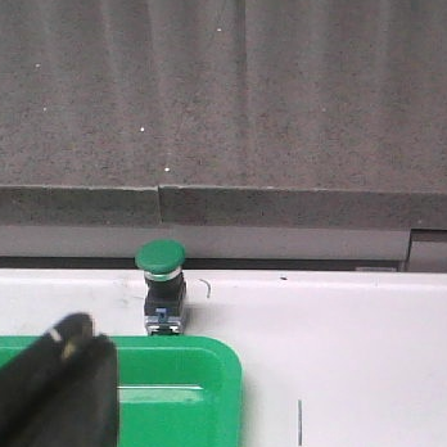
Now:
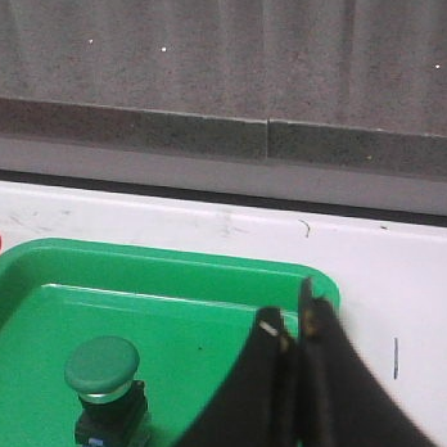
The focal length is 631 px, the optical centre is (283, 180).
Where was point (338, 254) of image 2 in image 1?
[240, 314]
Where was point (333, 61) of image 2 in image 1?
[222, 110]
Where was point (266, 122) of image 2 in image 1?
[156, 188]
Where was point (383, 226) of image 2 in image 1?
[282, 277]
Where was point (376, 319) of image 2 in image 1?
[280, 382]
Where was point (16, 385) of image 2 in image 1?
out of view
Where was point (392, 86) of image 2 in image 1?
[281, 136]
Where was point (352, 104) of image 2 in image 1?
[242, 160]
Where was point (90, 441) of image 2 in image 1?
out of view
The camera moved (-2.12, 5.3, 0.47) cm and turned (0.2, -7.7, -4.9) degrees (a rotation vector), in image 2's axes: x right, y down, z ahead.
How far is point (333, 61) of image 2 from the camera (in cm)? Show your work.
In image 1: (222, 110)
Lens distortion: small
Corrected for the turn = (222, 110) rotated by (-0.2, 7.7, 4.9) degrees = (313, 111)
Parallax in y = 111 − 61 = 50 px
Pixels from centre = 111 − 180 = -69 px
Depth = (focal length × move down − pixels from centre × move ahead) ÷ parallax = (631 × 5.3 − (-69) × 0.47) ÷ 50 = (3344.3 − (-32.43)) ÷ 50 = 3376.73 ÷ 50 = 67.5 cm
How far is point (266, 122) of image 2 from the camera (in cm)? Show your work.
In image 1: (156, 188)
Lens distortion: small
Corrected for the turn = (156, 188) rotated by (-0.2, 7.7, 4.9) degrees = (242, 183)
Parallax in y = 183 − 122 = 61 px
Pixels from centre = 183 − 180 = 3 px
Depth = (focal length × move down − pixels from centre × move ahead) ÷ parallax = (631 × 5.3 − 3 × 0.47) ÷ 61 = (3344.3 − 1.41) ÷ 61 = 3342.89 ÷ 61 = 54.8 cm
